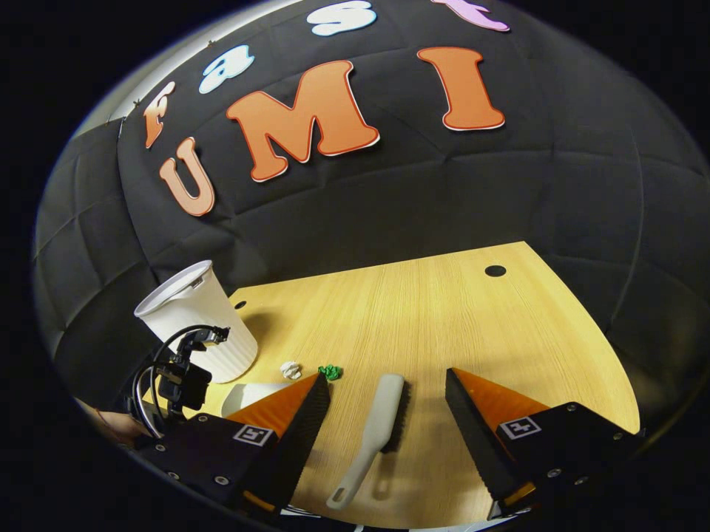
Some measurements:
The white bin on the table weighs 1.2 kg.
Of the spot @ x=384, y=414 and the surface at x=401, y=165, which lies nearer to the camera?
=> The spot @ x=384, y=414
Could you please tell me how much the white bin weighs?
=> 1.2 kg
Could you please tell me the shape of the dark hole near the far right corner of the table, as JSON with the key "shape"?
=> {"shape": "round"}
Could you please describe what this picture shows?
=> A fisheye view shows a gripper's two jaws over a wooden table with a brush, small crumpled white and green items and a white bin, in front of a black backdrop with colourful letters.
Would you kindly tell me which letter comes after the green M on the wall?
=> I, though the M is orange.
